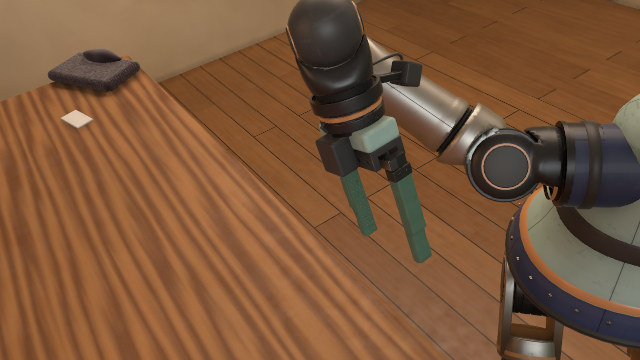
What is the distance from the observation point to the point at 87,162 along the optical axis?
1337mm

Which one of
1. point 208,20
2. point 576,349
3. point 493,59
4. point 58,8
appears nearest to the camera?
point 576,349

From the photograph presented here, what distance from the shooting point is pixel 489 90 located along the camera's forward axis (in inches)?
115.60

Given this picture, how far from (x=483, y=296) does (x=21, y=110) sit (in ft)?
5.206

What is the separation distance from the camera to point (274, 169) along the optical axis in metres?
2.622

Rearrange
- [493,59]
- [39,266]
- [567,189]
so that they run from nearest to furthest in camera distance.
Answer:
1. [567,189]
2. [39,266]
3. [493,59]

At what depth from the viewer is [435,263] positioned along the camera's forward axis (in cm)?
207.2

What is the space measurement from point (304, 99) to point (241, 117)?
1.195ft

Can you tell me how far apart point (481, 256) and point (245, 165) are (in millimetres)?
1191

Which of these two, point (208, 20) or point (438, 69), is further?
point (208, 20)

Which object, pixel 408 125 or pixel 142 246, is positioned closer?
pixel 408 125

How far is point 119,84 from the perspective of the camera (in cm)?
161.6

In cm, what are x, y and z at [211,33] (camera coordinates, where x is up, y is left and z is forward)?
(92.0, 68.2, 347.3)

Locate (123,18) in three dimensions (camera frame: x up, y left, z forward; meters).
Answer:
(0.910, 1.108, 3.117)

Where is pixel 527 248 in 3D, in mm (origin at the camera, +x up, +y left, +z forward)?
(-109, -330, 879)

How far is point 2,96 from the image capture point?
2948mm

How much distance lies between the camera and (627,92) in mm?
2780

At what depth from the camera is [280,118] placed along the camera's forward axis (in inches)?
116.40

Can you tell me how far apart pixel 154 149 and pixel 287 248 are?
50.1 cm

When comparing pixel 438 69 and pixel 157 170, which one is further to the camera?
pixel 438 69

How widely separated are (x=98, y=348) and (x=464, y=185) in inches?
70.48

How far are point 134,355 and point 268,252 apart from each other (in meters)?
0.290

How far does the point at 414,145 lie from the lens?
8.670 feet
